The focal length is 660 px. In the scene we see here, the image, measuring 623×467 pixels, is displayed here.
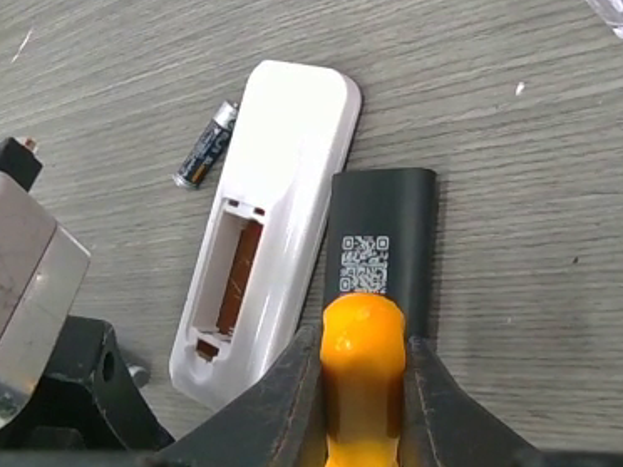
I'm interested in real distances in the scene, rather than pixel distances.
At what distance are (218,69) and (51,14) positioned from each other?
0.147 metres

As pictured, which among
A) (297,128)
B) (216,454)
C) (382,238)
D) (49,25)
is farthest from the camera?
(49,25)

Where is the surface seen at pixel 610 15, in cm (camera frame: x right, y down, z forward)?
(8.0, -5.8, 17.1)

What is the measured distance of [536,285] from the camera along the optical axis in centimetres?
19.1

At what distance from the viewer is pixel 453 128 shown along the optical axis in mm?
217

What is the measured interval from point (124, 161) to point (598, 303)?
23.0cm

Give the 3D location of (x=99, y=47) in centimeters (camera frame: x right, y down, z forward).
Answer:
(-10.7, -9.4, 35.1)

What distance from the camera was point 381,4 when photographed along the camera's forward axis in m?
0.243

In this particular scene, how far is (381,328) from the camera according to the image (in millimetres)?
116

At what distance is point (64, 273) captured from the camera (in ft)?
0.402

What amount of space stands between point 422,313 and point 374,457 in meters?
0.080

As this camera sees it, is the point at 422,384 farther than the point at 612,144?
No

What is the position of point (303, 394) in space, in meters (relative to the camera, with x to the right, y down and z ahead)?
(-0.001, 0.025, 0.103)

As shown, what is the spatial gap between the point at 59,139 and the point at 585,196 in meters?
0.278

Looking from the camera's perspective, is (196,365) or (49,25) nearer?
(196,365)

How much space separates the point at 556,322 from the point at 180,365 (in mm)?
141

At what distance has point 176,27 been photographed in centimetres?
31.4

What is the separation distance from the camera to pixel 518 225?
0.198 m

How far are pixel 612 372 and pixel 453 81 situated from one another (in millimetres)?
107

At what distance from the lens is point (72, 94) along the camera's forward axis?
1.181ft

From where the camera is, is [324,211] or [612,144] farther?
[324,211]

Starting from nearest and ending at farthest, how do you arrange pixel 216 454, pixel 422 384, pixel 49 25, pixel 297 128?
pixel 216 454
pixel 422 384
pixel 297 128
pixel 49 25

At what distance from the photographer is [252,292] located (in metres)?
0.234
